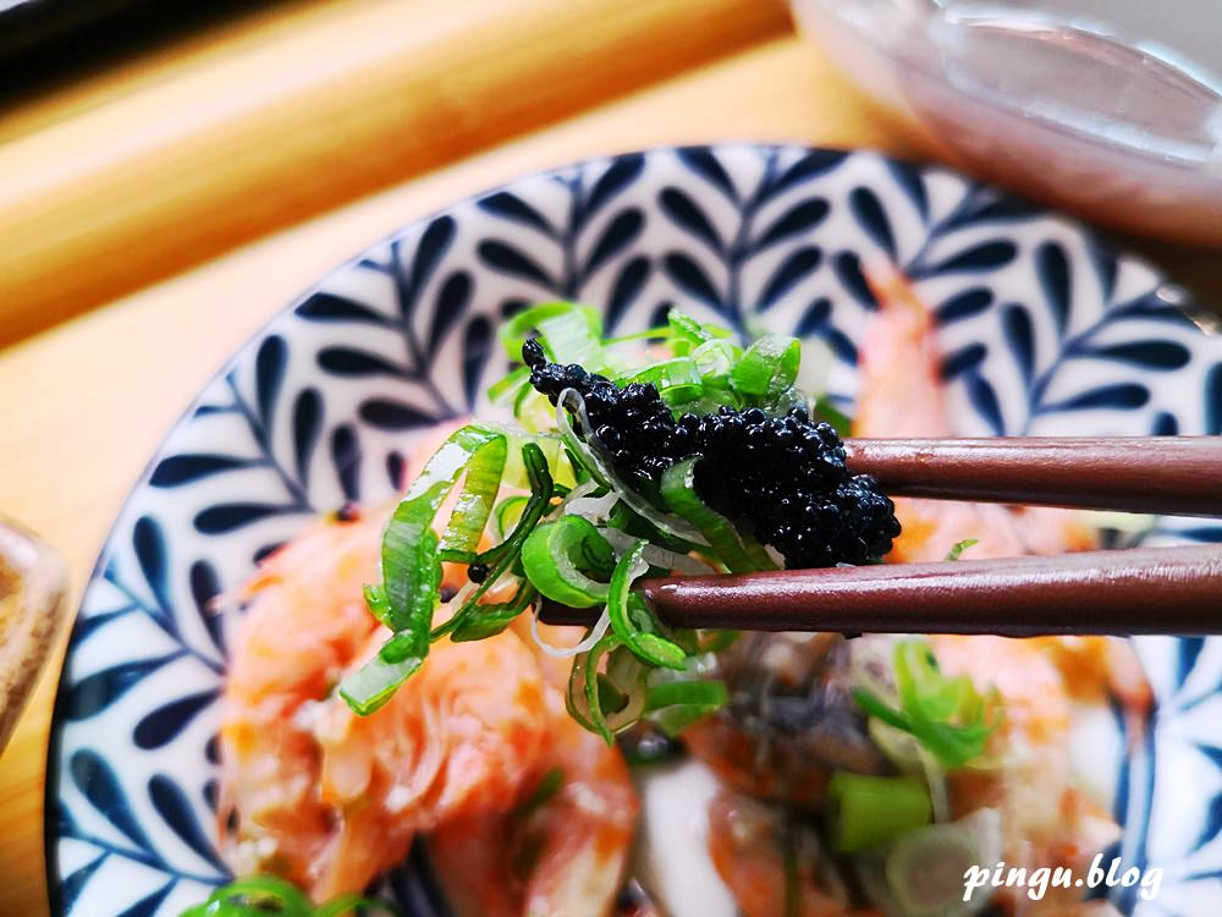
Question: How far does the spot at pixel (935,368) lie from the point of view of this shot?
(A) 13.2 centimetres
(B) 19.3 centimetres
Answer: (B) 19.3 centimetres

Question: How far does the green onion slice at (936,707) lie from the point of view of this shot?
(A) 26.3 centimetres
(B) 9.6 centimetres
(C) 15.9 centimetres
Answer: (C) 15.9 centimetres

Question: How far does the shrimp at (336,756) lie from the point of view of this shot?
(A) 22.2 centimetres
(B) 15.2 centimetres
Answer: (B) 15.2 centimetres

